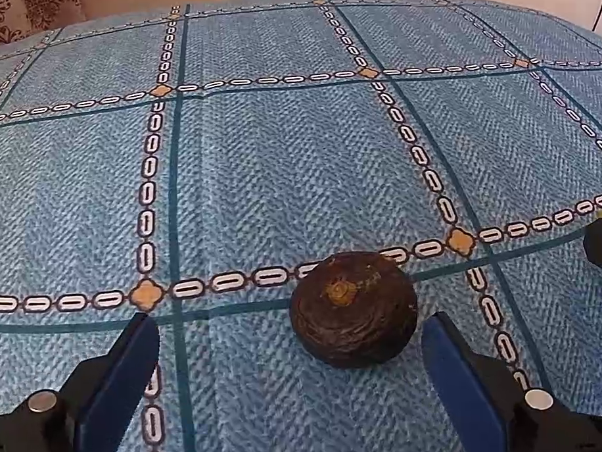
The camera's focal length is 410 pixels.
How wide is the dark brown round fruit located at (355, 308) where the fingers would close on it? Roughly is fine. Around 37 millimeters, I'd say.
